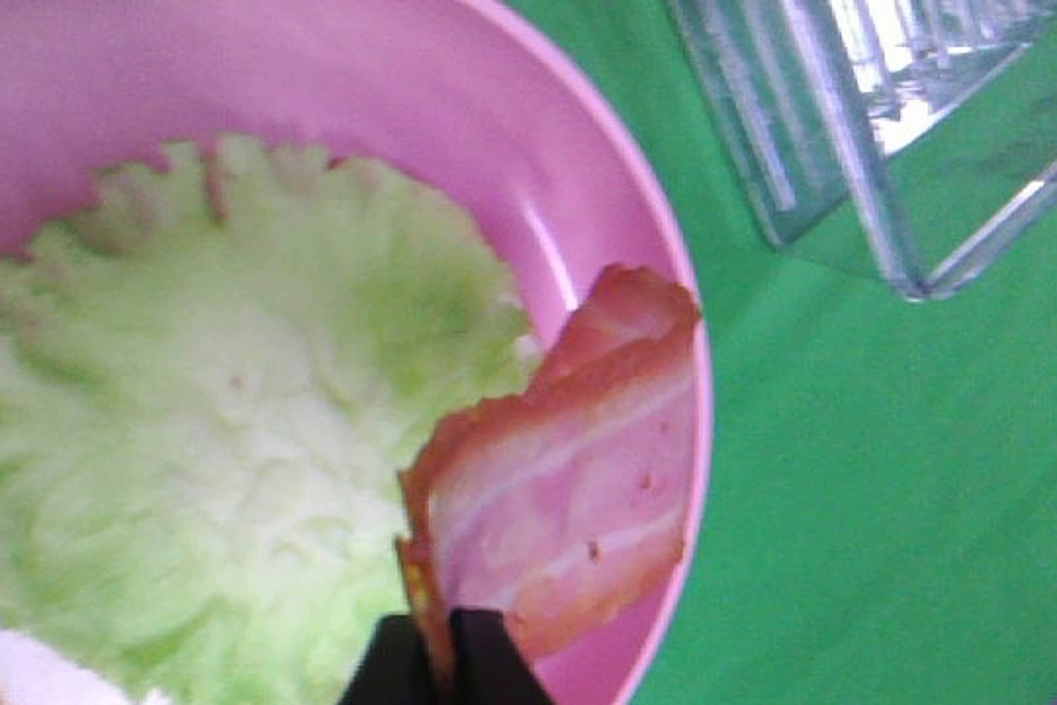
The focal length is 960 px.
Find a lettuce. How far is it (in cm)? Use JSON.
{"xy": [210, 363], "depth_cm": 17.6}
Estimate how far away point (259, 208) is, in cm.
17.3
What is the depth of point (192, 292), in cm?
17.1
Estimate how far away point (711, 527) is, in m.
0.28
